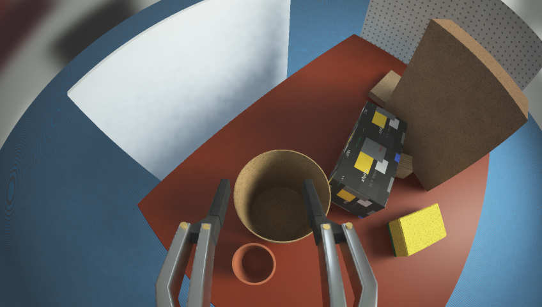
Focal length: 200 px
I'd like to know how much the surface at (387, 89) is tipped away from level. around 0 degrees
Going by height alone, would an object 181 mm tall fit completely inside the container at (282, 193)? no
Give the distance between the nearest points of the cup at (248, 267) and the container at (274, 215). around 6 mm
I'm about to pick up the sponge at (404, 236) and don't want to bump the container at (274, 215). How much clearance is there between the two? around 131 mm
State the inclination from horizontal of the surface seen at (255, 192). around 86 degrees
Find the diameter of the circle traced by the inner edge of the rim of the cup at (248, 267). around 48 mm
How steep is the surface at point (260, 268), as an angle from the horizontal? around 0 degrees
